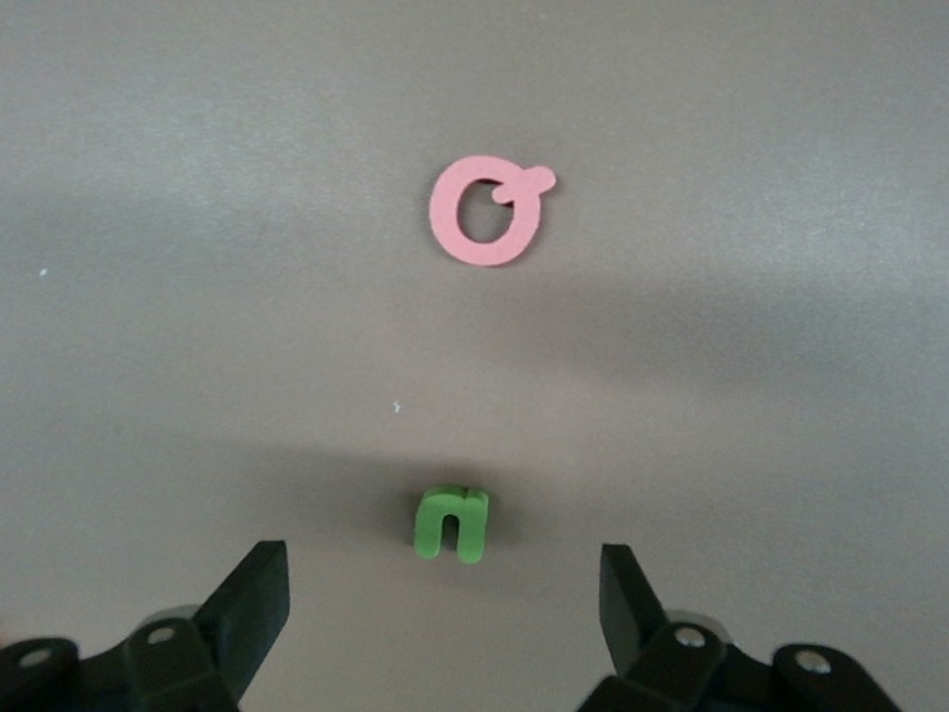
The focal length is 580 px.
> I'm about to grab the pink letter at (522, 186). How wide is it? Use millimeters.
33 millimeters
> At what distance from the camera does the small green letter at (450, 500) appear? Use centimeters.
19.0 centimeters
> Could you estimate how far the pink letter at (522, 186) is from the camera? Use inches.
6.7 inches
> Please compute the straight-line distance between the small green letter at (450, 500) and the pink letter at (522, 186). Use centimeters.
10.2 centimeters
